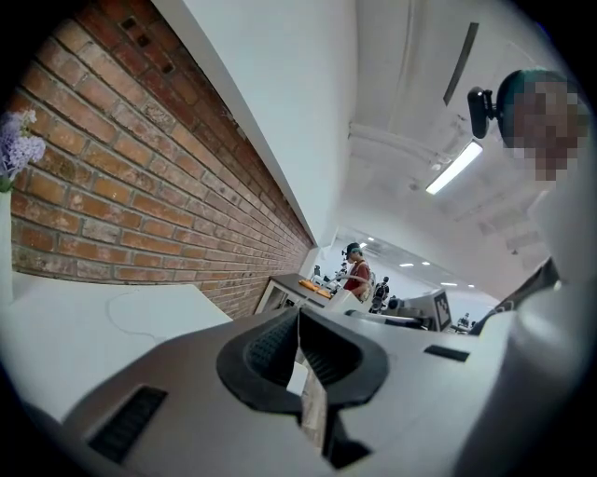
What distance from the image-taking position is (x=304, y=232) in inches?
79.67

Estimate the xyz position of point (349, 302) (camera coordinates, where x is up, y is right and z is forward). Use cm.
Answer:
(-7.8, 6.1, 15.8)

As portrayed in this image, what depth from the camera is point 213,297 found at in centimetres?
74.0

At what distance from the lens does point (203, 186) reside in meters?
0.465

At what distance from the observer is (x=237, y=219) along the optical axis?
717mm

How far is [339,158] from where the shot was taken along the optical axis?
1625 mm

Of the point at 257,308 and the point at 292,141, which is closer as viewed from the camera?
the point at 292,141

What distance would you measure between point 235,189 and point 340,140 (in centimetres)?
133.7

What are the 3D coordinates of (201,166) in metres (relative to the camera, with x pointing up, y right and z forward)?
(0.264, -0.354, 0.420)

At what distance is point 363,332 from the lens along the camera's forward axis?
6.7 cm

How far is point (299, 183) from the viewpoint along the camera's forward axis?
2.945 feet

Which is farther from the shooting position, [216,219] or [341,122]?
[341,122]

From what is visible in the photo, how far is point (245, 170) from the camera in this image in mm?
621

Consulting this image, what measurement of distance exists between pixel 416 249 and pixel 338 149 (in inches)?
111.85

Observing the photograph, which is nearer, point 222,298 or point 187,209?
point 187,209

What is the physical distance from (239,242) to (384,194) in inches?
124.63

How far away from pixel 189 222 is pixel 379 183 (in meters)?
3.168
